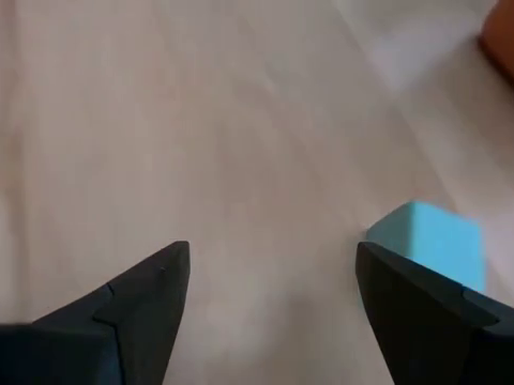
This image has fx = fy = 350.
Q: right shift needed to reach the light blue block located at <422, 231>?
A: Yes.
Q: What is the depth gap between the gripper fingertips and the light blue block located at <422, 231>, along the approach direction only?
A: 0.013 meters.
